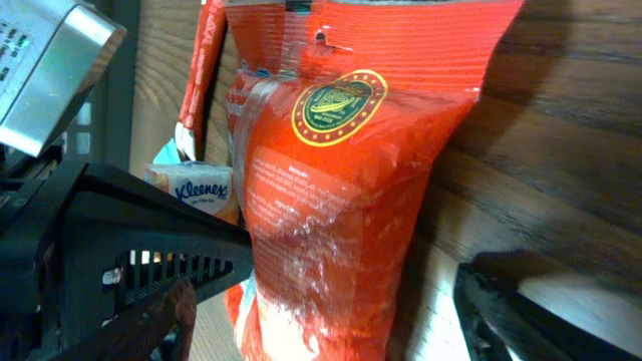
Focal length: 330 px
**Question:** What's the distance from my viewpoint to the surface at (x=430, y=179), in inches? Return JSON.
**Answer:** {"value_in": 4.1}

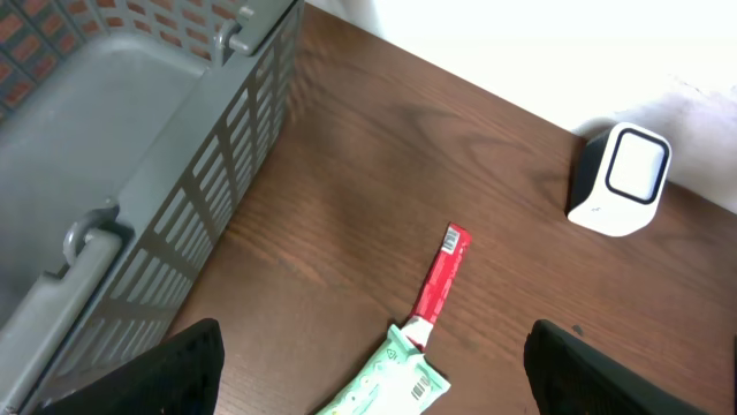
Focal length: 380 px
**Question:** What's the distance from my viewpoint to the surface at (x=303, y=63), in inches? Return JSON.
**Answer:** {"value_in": 19.7}

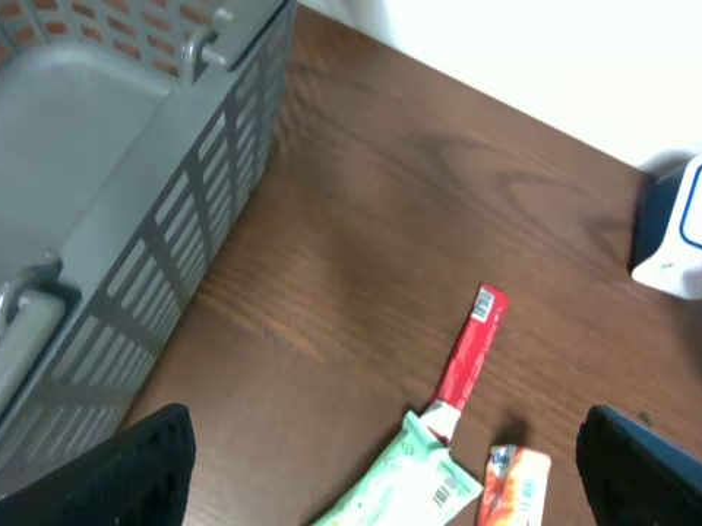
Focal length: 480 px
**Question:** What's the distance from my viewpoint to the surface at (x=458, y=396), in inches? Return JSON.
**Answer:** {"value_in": 16.1}

